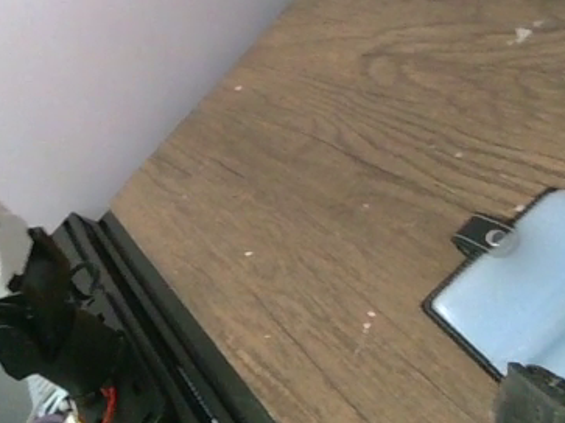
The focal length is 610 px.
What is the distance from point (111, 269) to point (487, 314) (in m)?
0.404

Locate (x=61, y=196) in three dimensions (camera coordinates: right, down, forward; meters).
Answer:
(-0.284, -0.019, 0.753)

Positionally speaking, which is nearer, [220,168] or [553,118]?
[553,118]

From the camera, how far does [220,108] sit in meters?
0.697

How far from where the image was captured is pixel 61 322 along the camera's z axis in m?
0.444

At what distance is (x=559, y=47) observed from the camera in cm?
44.5

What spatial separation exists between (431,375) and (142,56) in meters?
0.548

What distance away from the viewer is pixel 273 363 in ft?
1.384

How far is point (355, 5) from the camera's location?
0.651m

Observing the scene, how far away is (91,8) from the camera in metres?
0.690

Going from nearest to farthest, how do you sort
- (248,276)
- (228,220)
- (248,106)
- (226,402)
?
(226,402), (248,276), (228,220), (248,106)

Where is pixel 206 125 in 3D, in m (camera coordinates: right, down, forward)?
(-0.088, -0.100, 0.691)

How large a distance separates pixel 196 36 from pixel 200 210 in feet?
0.956

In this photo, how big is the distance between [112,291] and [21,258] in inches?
7.33

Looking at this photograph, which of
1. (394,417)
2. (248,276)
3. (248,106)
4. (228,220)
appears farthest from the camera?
(248,106)

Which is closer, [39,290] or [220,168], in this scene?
[39,290]

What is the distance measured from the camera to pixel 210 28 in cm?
77.7

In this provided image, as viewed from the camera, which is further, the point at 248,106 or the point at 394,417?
the point at 248,106

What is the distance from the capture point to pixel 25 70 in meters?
0.676

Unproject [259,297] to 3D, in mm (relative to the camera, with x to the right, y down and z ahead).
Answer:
(-19, 66, 468)

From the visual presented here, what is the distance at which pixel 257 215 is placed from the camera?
1.745ft

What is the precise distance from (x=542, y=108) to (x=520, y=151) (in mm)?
37

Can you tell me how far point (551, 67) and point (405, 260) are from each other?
0.169 metres
